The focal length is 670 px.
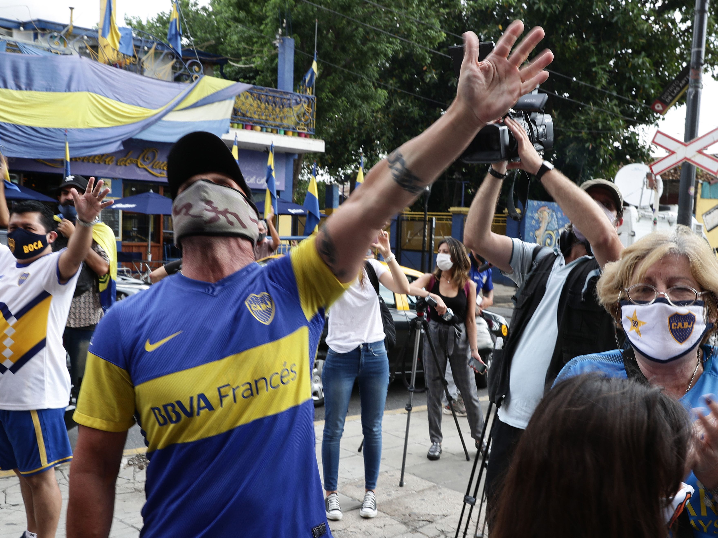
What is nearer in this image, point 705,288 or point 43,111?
point 705,288

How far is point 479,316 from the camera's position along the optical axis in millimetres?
8453

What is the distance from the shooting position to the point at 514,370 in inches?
129

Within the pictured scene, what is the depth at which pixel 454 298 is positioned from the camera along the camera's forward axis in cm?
648

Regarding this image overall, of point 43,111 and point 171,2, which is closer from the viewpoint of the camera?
point 43,111

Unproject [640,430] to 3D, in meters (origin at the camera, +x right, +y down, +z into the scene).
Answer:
(0.51, 0.30, 1.23)

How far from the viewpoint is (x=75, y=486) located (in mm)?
1801

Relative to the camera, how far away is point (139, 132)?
16.2 metres

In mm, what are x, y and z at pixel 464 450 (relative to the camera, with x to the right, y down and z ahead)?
(904, 1550, 5716)

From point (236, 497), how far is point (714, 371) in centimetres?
144

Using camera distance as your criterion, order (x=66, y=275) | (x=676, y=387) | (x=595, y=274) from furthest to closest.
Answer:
(x=66, y=275), (x=595, y=274), (x=676, y=387)

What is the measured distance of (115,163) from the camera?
16.6m

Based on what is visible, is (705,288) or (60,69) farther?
(60,69)

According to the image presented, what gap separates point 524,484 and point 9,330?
10.4 feet

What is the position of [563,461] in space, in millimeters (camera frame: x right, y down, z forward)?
(373, 353, 1226)

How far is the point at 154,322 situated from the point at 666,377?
159 centimetres

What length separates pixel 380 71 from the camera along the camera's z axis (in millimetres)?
23680

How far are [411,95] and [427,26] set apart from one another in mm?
3248

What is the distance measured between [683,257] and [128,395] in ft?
5.76

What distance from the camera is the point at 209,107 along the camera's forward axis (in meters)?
17.4

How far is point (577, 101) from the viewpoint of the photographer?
21.0 m

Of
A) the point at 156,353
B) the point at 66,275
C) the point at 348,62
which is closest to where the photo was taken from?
the point at 156,353

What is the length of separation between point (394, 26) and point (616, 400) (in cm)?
2025
